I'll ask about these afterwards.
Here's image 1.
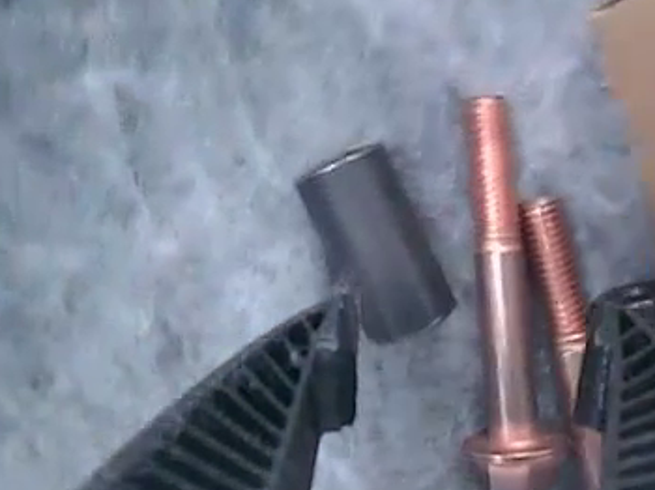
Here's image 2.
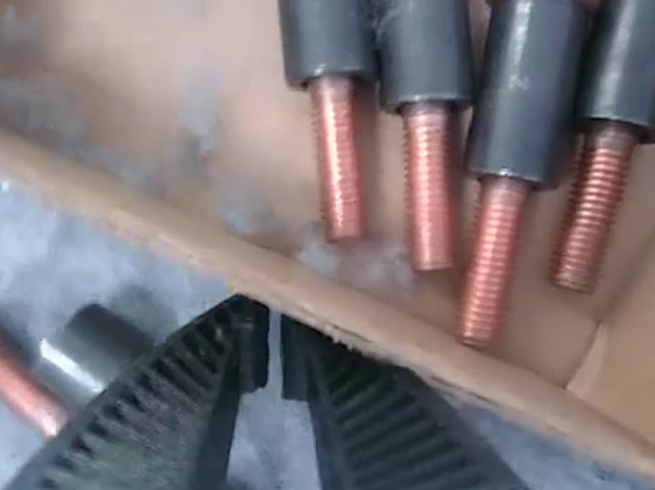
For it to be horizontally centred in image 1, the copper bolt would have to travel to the left.
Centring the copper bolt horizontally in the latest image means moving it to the left.
